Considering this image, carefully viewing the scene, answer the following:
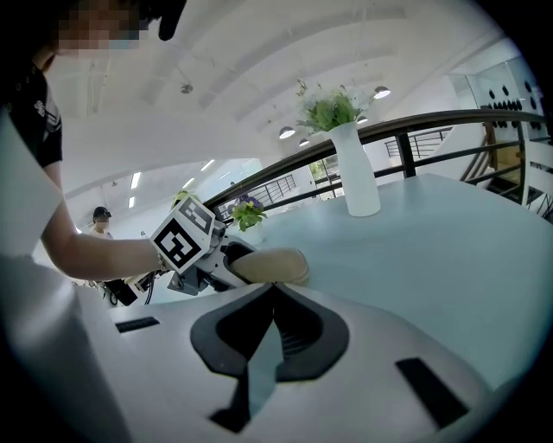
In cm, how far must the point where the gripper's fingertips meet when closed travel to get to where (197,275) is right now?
11.8

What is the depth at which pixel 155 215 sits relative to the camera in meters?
3.640

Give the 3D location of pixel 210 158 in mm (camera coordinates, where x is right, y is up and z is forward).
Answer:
(-1785, 1629, 3163)

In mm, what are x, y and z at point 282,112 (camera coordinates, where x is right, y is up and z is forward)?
(213, 3584, 3720)

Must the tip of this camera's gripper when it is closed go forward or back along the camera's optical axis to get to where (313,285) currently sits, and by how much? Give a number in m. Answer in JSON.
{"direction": "forward", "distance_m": 0.081}

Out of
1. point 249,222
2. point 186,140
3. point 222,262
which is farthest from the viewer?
point 186,140

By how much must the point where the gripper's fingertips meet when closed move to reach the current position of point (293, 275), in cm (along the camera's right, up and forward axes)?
(3.3, -3.2, 7.7)

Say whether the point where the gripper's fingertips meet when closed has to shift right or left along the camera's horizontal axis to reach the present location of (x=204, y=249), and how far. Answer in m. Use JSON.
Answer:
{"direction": "left", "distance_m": 0.081}

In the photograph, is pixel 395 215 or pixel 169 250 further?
pixel 395 215

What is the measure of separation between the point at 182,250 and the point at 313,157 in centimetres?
67.6

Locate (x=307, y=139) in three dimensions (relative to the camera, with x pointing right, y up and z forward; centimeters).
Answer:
(140.2, 352.5, 524.3)

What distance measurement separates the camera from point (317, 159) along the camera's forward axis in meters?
0.633

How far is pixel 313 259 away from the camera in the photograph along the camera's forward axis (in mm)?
248

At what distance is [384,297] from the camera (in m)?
0.117

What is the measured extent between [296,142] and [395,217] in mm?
6307

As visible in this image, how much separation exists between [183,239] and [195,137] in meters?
3.729

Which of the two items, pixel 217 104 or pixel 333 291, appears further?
pixel 217 104

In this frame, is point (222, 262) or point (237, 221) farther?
point (237, 221)

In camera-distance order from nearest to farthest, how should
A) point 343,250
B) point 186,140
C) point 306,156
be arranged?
point 343,250
point 306,156
point 186,140

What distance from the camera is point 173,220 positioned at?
13.5 centimetres

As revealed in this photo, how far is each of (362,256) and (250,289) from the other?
0.198 m

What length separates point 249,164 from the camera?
200.25 inches

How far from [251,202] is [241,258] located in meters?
0.222

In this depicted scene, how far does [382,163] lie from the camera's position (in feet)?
13.169

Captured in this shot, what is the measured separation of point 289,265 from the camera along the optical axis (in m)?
0.188

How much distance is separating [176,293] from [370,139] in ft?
3.178

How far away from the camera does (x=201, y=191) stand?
204.35 inches
